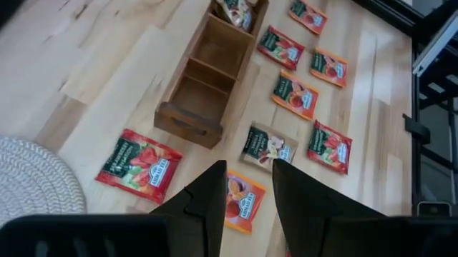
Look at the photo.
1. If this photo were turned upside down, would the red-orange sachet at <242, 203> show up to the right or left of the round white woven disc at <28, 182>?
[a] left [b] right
[a]
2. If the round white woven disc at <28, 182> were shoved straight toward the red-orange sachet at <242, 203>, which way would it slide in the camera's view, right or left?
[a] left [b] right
[b]
